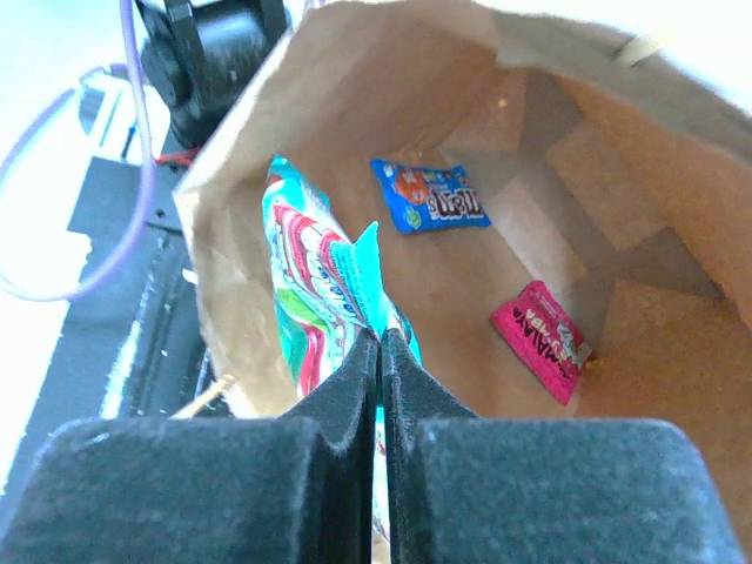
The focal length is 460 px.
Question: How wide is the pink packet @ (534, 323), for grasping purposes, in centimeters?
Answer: Roughly 9.1 cm

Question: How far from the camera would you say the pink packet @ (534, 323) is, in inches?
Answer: Roughly 16.0 in

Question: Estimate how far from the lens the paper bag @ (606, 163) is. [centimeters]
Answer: Roughly 36.1 cm

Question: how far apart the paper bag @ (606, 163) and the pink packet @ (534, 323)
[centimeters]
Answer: Roughly 14.4 cm

